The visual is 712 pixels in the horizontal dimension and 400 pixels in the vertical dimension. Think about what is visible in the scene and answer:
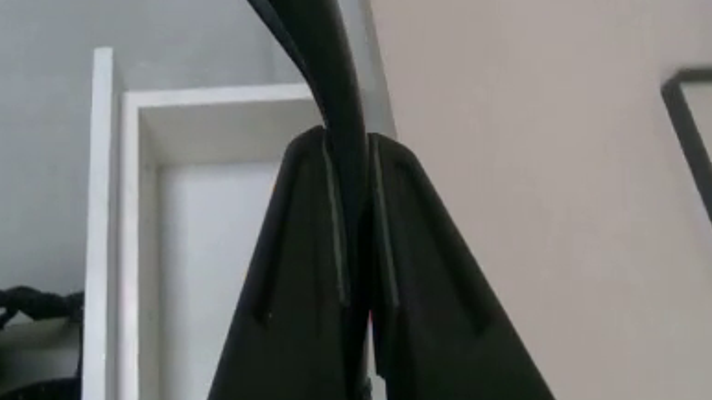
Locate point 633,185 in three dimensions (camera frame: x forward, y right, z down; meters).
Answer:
(0.321, 0.142, -0.008)

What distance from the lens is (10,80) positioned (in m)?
1.185

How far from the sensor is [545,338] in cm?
27.8

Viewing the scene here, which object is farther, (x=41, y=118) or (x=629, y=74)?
(x=41, y=118)

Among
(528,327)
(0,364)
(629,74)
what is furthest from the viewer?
(0,364)

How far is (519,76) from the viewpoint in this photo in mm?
331

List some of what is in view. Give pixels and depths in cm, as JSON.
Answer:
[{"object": "open drawer", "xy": [131, 262], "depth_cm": 53.0}]

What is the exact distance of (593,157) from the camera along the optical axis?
0.322 metres

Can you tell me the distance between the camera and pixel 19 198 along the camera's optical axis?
43.38 inches

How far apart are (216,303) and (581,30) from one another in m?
0.467

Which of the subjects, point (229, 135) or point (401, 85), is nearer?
point (401, 85)

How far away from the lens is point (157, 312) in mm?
633

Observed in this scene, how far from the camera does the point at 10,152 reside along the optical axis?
1132 millimetres

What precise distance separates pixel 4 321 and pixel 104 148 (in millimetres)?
374

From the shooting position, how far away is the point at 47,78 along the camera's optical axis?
1.191 meters

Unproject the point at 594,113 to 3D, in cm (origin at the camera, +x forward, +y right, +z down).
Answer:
(33.3, 12.8, -4.7)

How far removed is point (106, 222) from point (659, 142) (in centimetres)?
41.6

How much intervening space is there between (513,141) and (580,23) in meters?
0.099
